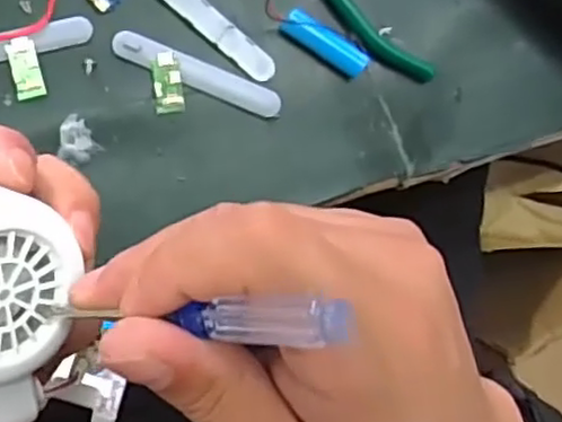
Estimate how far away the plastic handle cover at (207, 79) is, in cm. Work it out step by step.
Edges: (112, 39), (280, 109)
Real size ≈ 9.9 cm
Size in the image = √((280 − 112)² + (109 − 39)²) = 182 px
Focal length ≈ 760 px
Depth = focal length × real size / size in the image = 760 × 9.9 / 182 = 41.3 cm
